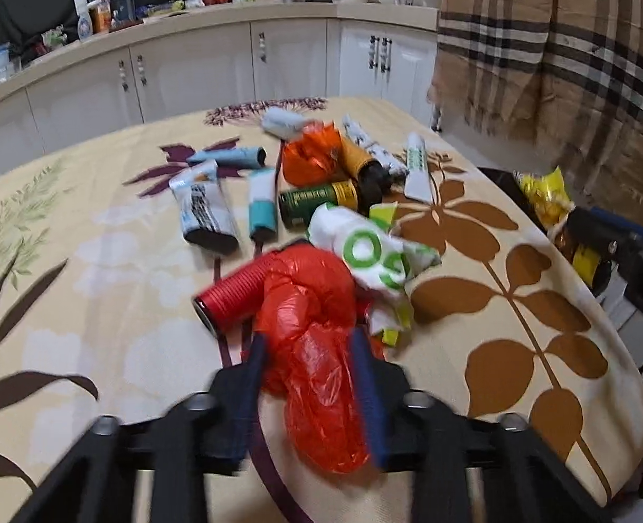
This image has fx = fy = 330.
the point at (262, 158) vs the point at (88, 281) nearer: point at (88, 281)
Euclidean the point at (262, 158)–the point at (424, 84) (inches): 28
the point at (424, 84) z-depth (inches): 30
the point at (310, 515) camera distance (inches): 4
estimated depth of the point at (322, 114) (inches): 15
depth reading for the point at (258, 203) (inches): 9
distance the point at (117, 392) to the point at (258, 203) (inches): 6
